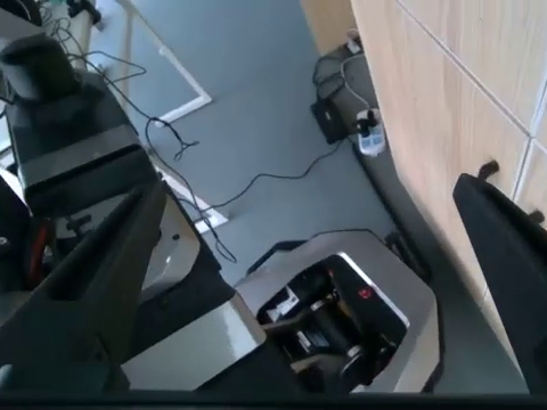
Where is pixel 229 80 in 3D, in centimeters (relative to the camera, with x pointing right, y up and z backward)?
(-19.2, 54.9, -165.5)

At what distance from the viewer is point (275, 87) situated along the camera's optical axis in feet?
4.981

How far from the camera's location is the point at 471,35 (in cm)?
33.1

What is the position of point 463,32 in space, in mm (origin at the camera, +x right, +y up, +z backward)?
(176, 161, -341)

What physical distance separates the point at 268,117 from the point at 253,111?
0.077 meters

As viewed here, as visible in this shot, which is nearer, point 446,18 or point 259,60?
point 446,18

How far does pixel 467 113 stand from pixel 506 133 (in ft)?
0.267

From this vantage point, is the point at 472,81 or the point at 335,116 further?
the point at 335,116

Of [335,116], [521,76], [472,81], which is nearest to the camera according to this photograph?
[521,76]

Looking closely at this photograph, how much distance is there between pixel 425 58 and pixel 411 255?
2.161 feet

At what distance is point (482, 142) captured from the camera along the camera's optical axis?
43.2 cm

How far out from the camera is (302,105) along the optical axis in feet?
4.697

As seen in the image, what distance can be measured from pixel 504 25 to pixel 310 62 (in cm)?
131.2

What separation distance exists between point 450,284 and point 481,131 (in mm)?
665

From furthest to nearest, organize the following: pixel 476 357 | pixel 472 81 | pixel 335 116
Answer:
1. pixel 335 116
2. pixel 476 357
3. pixel 472 81

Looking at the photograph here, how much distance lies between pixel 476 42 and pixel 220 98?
1.434 metres

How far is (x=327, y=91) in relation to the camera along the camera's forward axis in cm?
142.8

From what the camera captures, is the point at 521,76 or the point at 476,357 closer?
the point at 521,76

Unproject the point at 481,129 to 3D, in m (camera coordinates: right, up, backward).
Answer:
(0.235, 0.085, -0.414)

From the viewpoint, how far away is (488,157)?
1.438 feet

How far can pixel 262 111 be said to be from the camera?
149.3cm

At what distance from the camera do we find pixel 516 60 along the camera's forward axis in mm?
281

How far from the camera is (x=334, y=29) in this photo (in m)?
1.444
